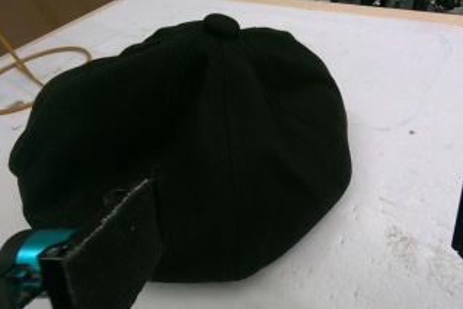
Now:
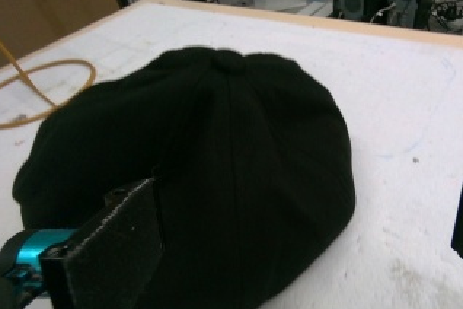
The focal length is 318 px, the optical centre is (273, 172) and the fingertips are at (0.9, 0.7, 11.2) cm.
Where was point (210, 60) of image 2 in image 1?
[203, 25]
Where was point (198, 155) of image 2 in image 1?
[193, 118]
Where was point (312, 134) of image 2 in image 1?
[307, 102]
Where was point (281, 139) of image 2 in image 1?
[276, 105]
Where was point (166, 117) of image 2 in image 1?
[160, 80]
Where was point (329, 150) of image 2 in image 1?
[325, 117]
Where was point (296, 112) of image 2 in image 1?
[290, 80]
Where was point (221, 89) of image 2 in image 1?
[214, 52]
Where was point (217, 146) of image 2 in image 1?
[211, 109]
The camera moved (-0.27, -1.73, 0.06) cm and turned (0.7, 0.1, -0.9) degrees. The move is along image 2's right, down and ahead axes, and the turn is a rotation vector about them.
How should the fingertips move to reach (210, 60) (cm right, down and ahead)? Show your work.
Match in image 1: (203, 25)
Lens distortion: small
Without the rotation = (203, 25) rotated by (-0.7, -0.1, 0.9) degrees = (205, 29)
Parallax in y = 29 − 60 = -31 px
Pixels from centre = 29 − 172 = -143 px
Depth = (focal length × move down − pixels from centre × move ahead) ÷ parallax = (318 × (-1.73) − (-143) × 0.06) ÷ (-31) = (-550.14 − (-8.58)) ÷ (-31) = -541.56 ÷ (-31) = 17.5 cm
Right of the camera = (x − centre x) × depth ÷ focal length = (210 − 273) × 17.5 ÷ 318 = -3.5 cm
Down from the camera = (y − centre y) × depth ÷ focal length = (60 − 172) × 17.5 ÷ 318 = -6.2 cm
From the fingertips = (right, down, depth) − fingertips = (-3.5, -6.2, 17.5) − (0.9, 0.7, 11.2) = (-4.4, -6.9, 6.3) cm
Between the fingers? no
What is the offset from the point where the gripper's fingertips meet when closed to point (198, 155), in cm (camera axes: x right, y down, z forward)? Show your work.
Match in image 1: (193, 118)
Lens distortion: small
Without the rotation = (193, 118) rotated by (-0.7, -0.1, 0.9) degrees = (193, 121)
Parallax in y = 121 − 155 = -34 px
Pixels from centre = 121 − 172 = -51 px
Depth = (focal length × move down − pixels from centre × move ahead) ÷ parallax = (318 × (-1.73) − (-51) × 0.06) ÷ (-34) = (-550.14 − (-3.06)) ÷ (-34) = -547.08 ÷ (-34) = 16.1 cm
Right of the camera = (x − centre x) × depth ÷ focal length = (198 − 273) × 16.1 ÷ 318 = -3.8 cm
Down from the camera = (y − centre y) × depth ÷ focal length = (155 − 172) × 16.1 ÷ 318 = -0.9 cm
From the fingertips = (right, down, depth) − fingertips = (-3.8, -0.9, 16.1) − (0.9, 0.7, 11.2) = (-4.7, -1.6, 4.9) cm
Between the fingers? no
